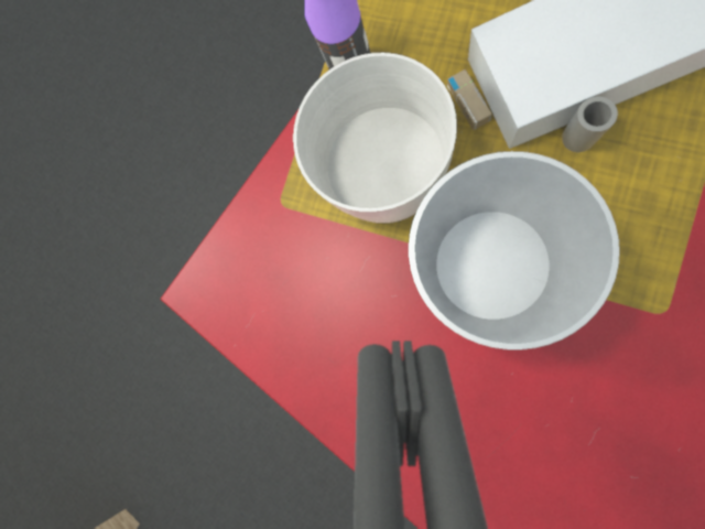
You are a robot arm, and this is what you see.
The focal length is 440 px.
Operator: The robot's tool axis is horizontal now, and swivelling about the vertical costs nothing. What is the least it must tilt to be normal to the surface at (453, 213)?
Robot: 15 deg
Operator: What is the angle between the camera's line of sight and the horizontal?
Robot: 77 deg
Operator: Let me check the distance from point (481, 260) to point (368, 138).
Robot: 17 centimetres
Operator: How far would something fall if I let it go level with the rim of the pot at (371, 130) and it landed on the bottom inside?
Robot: 8 centimetres
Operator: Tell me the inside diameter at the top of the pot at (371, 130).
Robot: 13 centimetres
